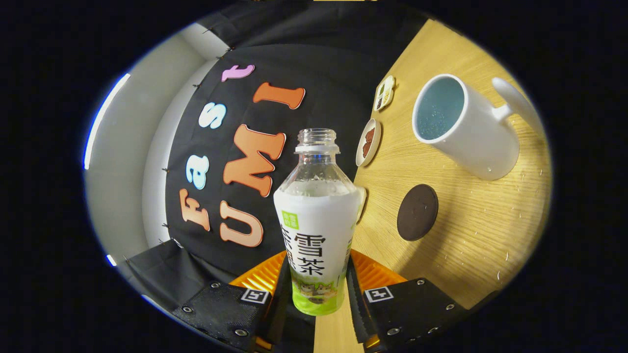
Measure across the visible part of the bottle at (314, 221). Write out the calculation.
True size ≈ 4.9 cm
Opposite edges: (281, 228), (357, 213)
Size in the image = √((357 - 281)² + (228 - 213)²) = 77 px
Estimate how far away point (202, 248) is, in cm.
82.2
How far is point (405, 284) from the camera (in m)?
0.067
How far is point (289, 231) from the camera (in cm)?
9.6
